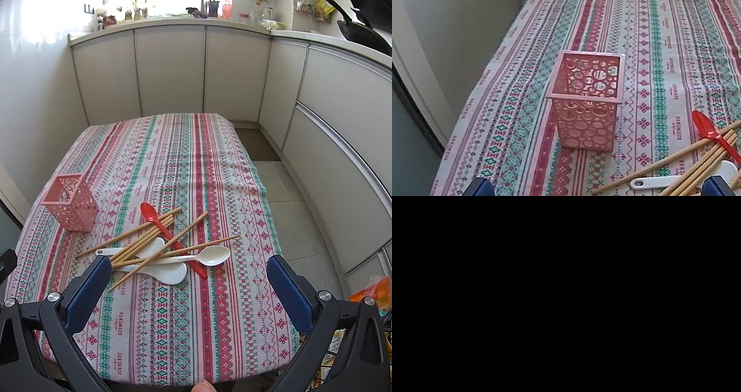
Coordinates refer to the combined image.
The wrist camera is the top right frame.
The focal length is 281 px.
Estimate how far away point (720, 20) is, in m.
0.584
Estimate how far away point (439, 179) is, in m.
0.311
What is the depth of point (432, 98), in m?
0.440
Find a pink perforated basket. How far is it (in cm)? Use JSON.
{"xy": [588, 113], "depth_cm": 29.6}
